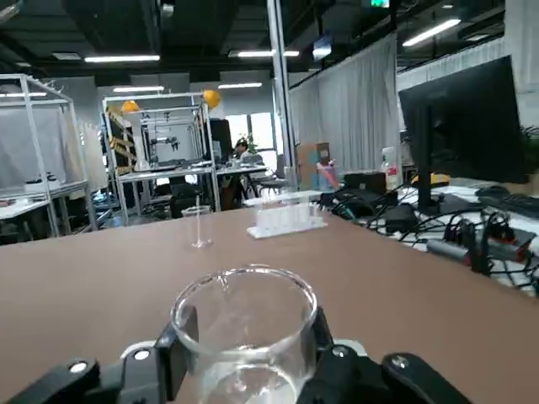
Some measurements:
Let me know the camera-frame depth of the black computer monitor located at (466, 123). 0.933 m.
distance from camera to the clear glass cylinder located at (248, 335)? 0.162 m.
